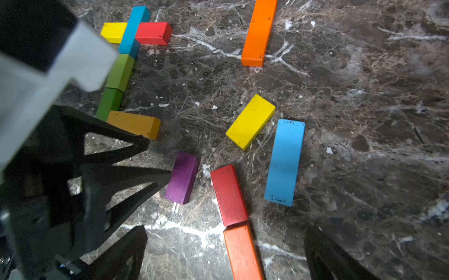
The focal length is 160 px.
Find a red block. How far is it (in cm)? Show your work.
Position in the image: (228, 194)
Endpoints: (216, 199), (241, 192)
Apparent span = sqrt((241 - 216)**2 + (199 - 192)**2) = 26 px
True span ~ 3.1 cm
Depth = focal length * true span / apparent span = 160 * 3.1 / 26 = 19.1 cm
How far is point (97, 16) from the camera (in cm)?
33.9
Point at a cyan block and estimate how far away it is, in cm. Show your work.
Position in the image: (284, 162)
Endpoints: (278, 203), (291, 120)
Apparent span = sqrt((291 - 278)**2 + (203 - 120)**2) = 84 px
True span ~ 8.6 cm
Depth = focal length * true span / apparent span = 160 * 8.6 / 84 = 16.4 cm
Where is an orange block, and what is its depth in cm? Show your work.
Position in the image: (243, 252)
Endpoints: (228, 257), (256, 250)
Apparent span = sqrt((256 - 228)**2 + (257 - 250)**2) = 29 px
True span ~ 3.1 cm
Depth = focal length * true span / apparent span = 160 * 3.1 / 29 = 17.1 cm
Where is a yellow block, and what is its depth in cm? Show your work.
Position in the image: (250, 121)
Endpoints: (234, 142), (267, 101)
Apparent span = sqrt((267 - 234)**2 + (142 - 101)**2) = 53 px
True span ~ 6.1 cm
Depth = focal length * true span / apparent span = 160 * 6.1 / 53 = 18.4 cm
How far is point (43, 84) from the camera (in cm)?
7.5
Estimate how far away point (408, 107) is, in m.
0.162
